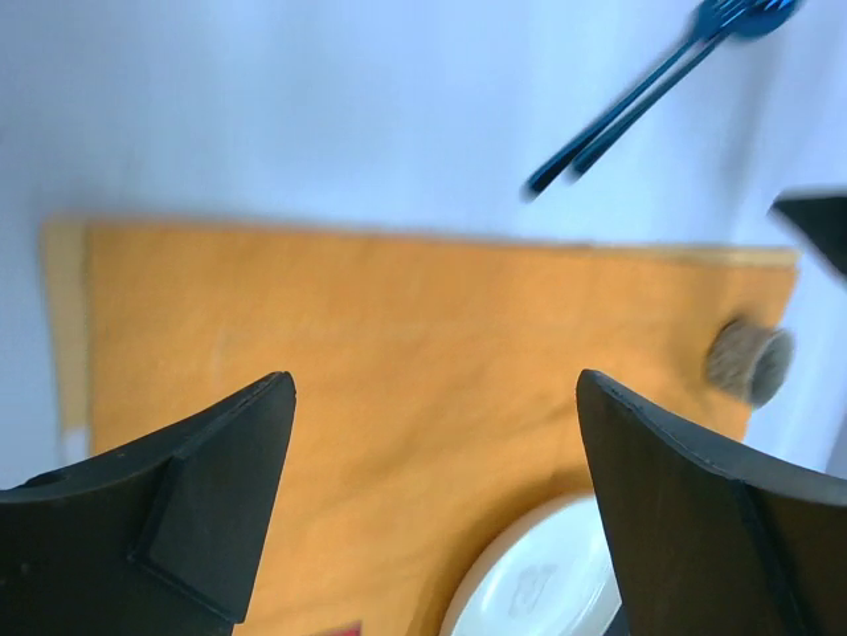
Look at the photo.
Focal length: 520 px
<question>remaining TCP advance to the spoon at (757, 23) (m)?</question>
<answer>0.296</answer>
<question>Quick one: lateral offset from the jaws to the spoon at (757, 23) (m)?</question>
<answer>right: 0.218</answer>
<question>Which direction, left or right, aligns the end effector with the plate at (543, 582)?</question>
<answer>right</answer>
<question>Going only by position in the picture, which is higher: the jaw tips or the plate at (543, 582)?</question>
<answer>the jaw tips</answer>
